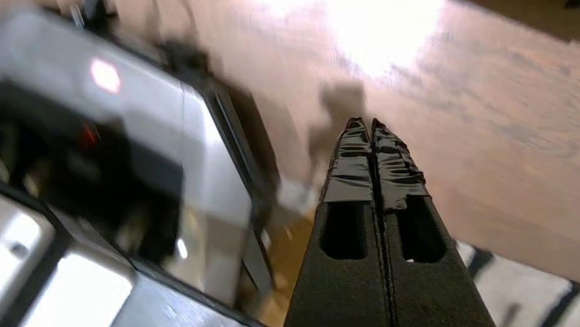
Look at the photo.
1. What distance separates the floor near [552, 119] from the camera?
65.2 cm
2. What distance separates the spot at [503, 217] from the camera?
71.5 cm
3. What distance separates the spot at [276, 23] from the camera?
70.1 cm
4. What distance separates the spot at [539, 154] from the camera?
67.3 cm
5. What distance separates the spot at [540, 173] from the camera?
68.2 cm
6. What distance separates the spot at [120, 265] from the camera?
34.0 cm
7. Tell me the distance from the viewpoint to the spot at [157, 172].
55.0 cm
